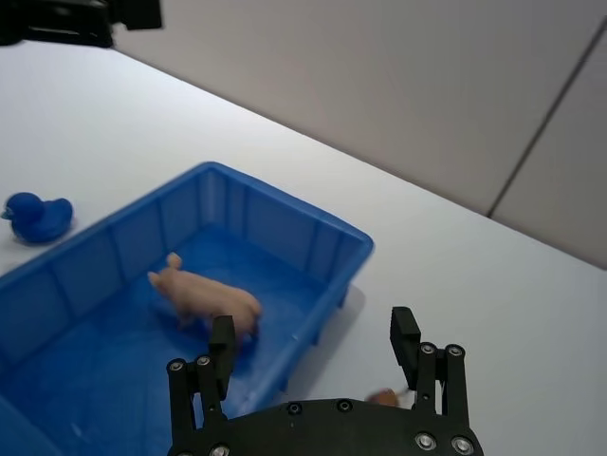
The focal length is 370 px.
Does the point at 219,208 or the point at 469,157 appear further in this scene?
the point at 469,157

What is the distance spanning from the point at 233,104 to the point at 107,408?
1.658 feet

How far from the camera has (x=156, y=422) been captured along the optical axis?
9.50 inches

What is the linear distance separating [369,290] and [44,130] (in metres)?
0.463

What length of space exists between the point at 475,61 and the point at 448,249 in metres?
0.211

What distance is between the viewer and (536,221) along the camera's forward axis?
0.460m

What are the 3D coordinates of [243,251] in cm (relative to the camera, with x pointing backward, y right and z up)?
(-36.7, -5.7, -2.2)

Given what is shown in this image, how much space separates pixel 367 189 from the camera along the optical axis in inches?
19.17

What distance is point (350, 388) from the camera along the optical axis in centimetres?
28.2

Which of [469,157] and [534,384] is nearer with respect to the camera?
[534,384]

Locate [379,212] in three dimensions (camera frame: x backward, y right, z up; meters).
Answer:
(-0.455, 0.095, 0.020)

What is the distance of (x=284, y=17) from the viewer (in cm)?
51.1

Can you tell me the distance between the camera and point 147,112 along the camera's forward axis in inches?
21.82

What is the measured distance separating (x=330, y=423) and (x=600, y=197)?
450 millimetres

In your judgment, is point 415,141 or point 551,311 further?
point 415,141

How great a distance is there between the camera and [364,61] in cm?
48.0

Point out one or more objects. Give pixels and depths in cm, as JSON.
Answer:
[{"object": "blue duck toy", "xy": [37, 216], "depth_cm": 32.8}]

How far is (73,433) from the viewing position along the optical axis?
0.756 feet
